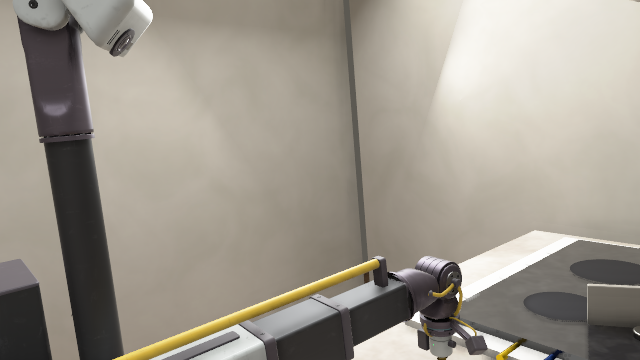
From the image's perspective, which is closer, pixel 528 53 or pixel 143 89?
pixel 528 53

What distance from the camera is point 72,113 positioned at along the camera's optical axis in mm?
554

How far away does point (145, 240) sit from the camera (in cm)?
200.4

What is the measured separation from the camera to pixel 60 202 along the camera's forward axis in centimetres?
56.5

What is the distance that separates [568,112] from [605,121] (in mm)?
129

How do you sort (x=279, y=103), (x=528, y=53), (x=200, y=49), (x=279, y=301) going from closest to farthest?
1. (x=279, y=301)
2. (x=528, y=53)
3. (x=200, y=49)
4. (x=279, y=103)

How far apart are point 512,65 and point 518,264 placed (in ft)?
2.834

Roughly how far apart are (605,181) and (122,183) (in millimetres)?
1822

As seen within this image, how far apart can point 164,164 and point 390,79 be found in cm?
115.2

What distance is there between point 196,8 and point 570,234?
70.47 inches

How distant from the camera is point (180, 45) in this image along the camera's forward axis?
6.727 feet

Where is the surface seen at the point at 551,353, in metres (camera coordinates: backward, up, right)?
(-0.896, -0.326, 0.435)

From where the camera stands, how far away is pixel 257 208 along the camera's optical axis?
92.18 inches

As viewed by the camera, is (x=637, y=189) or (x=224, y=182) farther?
(x=224, y=182)

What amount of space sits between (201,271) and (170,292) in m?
0.162

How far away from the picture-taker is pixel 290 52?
241.1 cm

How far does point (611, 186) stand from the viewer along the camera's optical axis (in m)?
1.665

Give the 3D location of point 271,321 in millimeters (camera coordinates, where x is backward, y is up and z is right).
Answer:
(-658, -195, -67)

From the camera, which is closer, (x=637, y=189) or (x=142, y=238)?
(x=637, y=189)

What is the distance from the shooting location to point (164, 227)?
2052 mm

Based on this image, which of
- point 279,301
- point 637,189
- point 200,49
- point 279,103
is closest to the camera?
point 279,301

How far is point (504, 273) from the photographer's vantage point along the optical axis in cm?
133.3

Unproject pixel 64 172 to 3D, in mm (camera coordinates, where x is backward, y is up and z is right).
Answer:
(-559, 9, -300)
